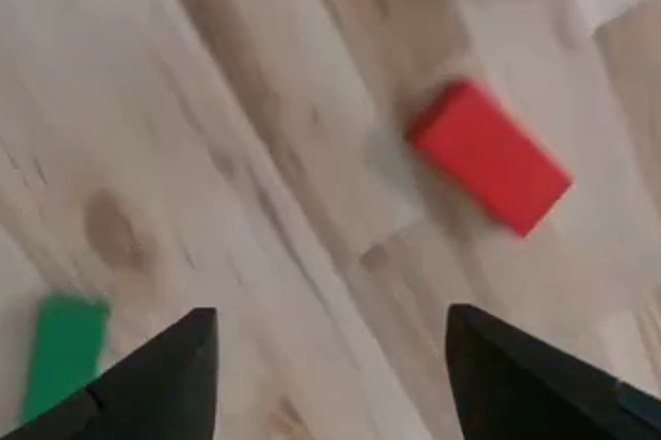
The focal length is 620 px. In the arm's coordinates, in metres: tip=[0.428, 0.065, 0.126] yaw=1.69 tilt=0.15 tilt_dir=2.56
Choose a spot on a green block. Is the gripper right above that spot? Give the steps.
Green block: at (70, 331)
Spot straight below the gripper: (275, 187)
Gap right in the picture ≈ -0.079 m
Gap up in the picture ≈ -0.051 m
Picture right, in the arm's axes = (cos(yaw), sin(yaw)) = (cos(1.69), sin(1.69)) = (-0.119, 0.993)
Picture up, in the arm's axes = (-sin(yaw), cos(yaw)) = (-0.993, -0.119)
Move = gap right * picture right + gap up * picture up = -0.079 * (-0.119, 0.993) + (-0.051) * (-0.993, -0.119) = (0.060, -0.072) m
Target = tip + move = (0.428, 0.065) + (0.060, -0.072) = (0.488, -0.007) m
Distance to move = sqrt(0.060^2 + (-0.072)^2) = 0.094 m
Lined up (within 0.02 m)? 0.094 >= 0.02, so no
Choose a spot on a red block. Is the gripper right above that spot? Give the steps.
Red block: at (467, 137)
Spot straight below the gripper: (275, 187)
Gap right in the picture ≈ 0.070 m
Gap up in the picture ≈ 0.021 m
Picture right, in the arm's axes = (cos(yaw), sin(yaw)) = (cos(1.69), sin(1.69)) = (-0.119, 0.993)
Picture up, in the arm's axes = (-sin(yaw), cos(yaw)) = (-0.993, -0.119)
Move = gap right * picture right + gap up * picture up = 0.070 * (-0.119, 0.993) + 0.021 * (-0.993, -0.119) = (-0.029, 0.067) m
Target = tip + move = (0.428, 0.065) + (-0.029, 0.067) = (0.399, 0.132) m
Distance to move = sqrt((-0.029)^2 + 0.067^2) = 0.073 m
Lined up (within 0.02 m)? 0.073 >= 0.02, so no
